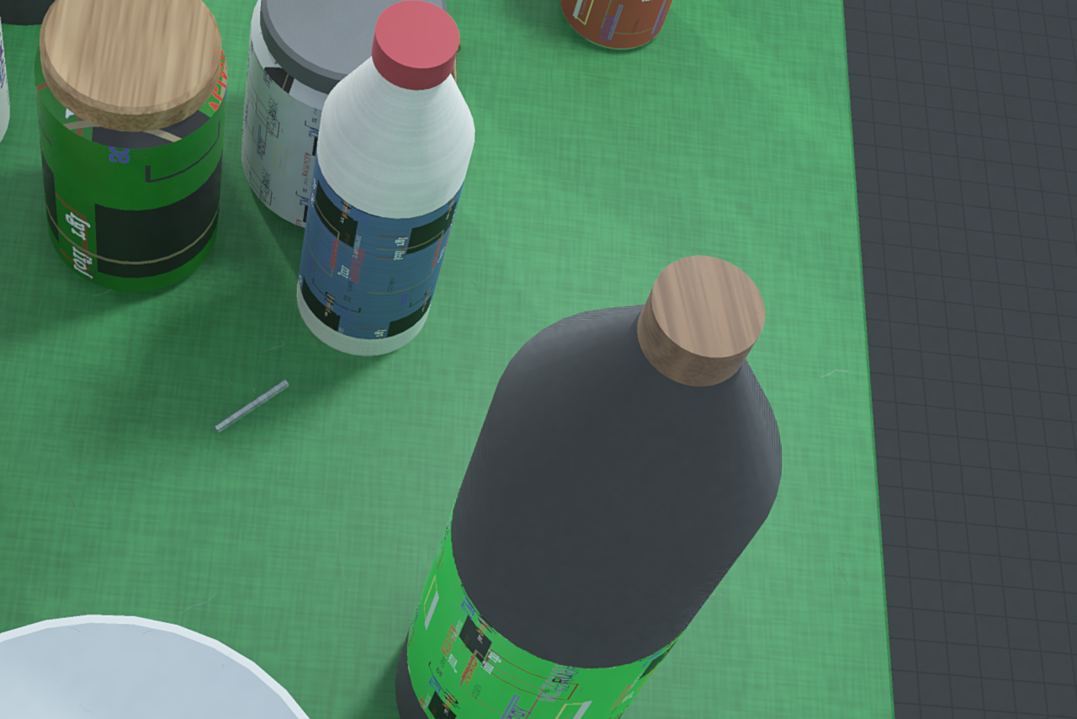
Who's farther from the camera here, the surface at [80, 140] or the bottle at [598, 506]?
surface at [80, 140]

The surface at [253, 0] vs the jar at [131, 137], which is nearer the lens?
jar at [131, 137]

depth check: the surface at [136, 63] vs the surface at [927, 186], which is farther
surface at [927, 186]

The surface at [123, 697] is how far from the camera? Measure in centimetres. Number only.
68.6

For this image, determine the depth of the surface at [80, 265]. Measure in centimetres. Number only.
77.5

From this vantage point, how far off is the surface at [80, 186]? Measure in centimetres. Number only.
72.1

How far is the bottle at [598, 506] from the surface at [80, 186]? Measure in centimetres. Number only.
31.1

